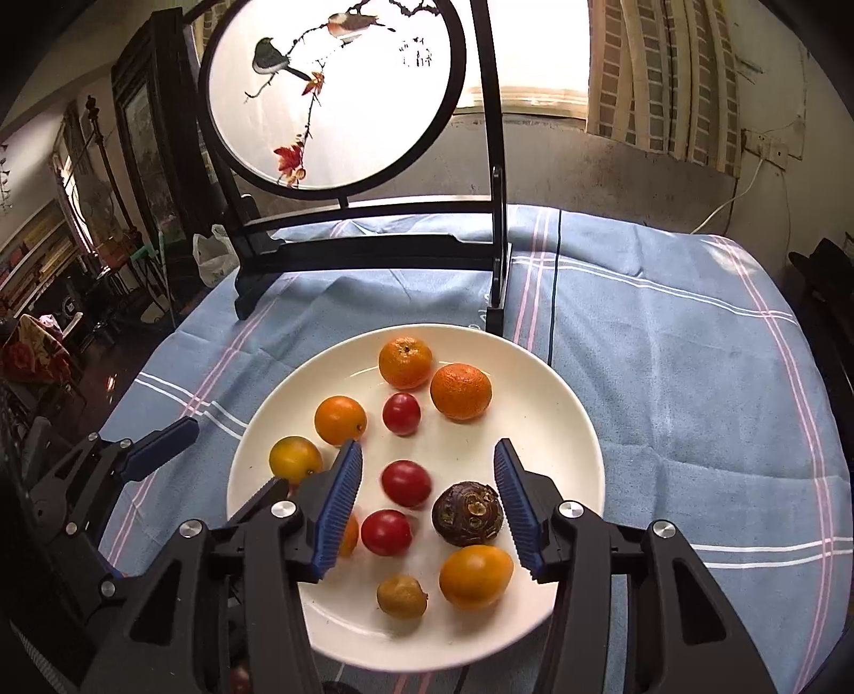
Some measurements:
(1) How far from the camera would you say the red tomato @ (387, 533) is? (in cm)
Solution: About 16.9 centimetres
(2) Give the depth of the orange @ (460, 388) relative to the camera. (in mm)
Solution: About 225 millimetres
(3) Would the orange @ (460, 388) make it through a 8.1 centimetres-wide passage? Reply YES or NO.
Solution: YES
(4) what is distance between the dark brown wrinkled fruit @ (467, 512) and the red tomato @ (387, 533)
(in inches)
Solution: About 1.9 inches
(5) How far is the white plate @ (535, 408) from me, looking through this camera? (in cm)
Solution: About 22.9 centimetres
